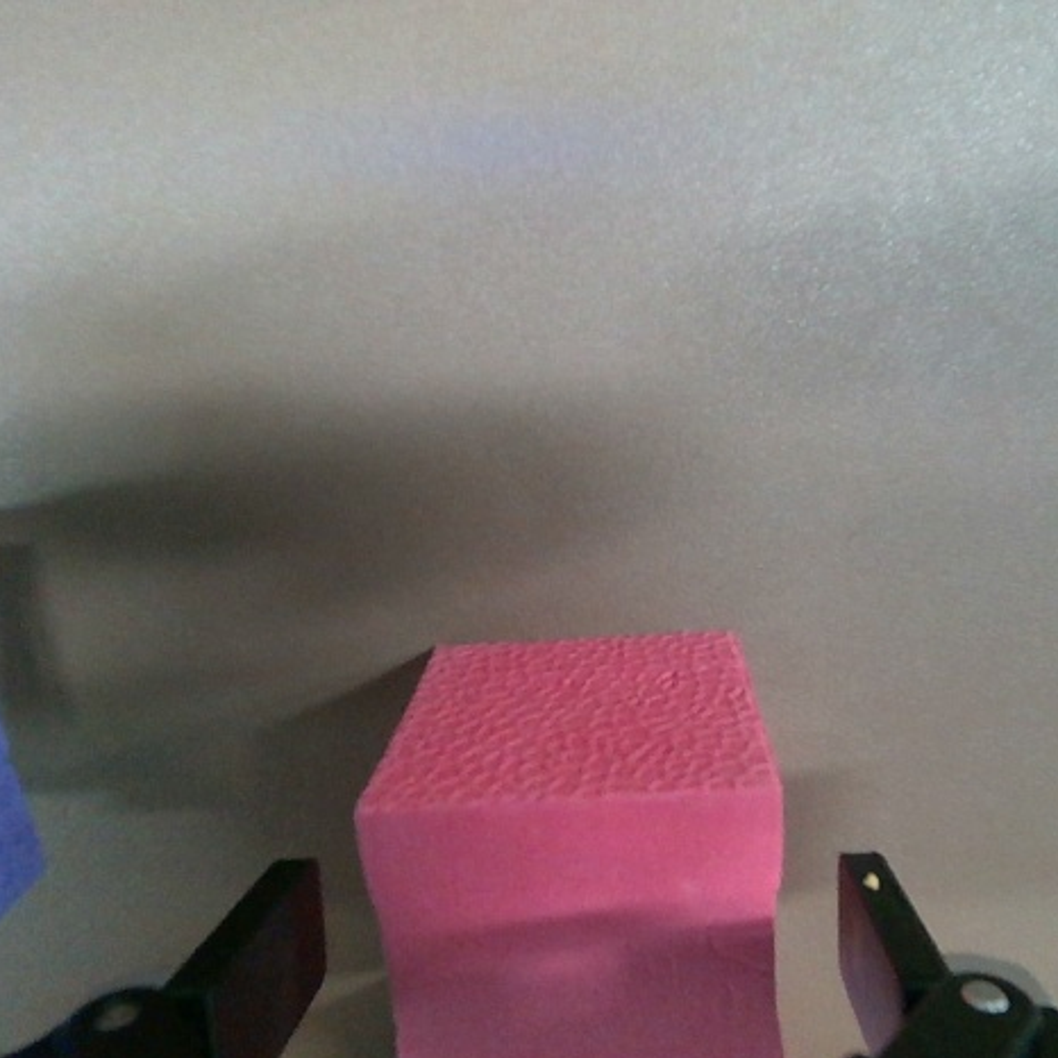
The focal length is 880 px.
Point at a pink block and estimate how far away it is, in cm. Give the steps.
Location: (573, 800)
Edges: (364, 867), (780, 860)
Apparent size = sqrt((780 - 364)^2 + (867 - 860)^2) = 416 px
True size ≈ 5.5 cm
Distance = focal length * true size / apparent size = 880 * 5.5 / 416 = 11.6 cm
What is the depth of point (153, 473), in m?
0.166
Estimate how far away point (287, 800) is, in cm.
18.4
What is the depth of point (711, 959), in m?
0.120
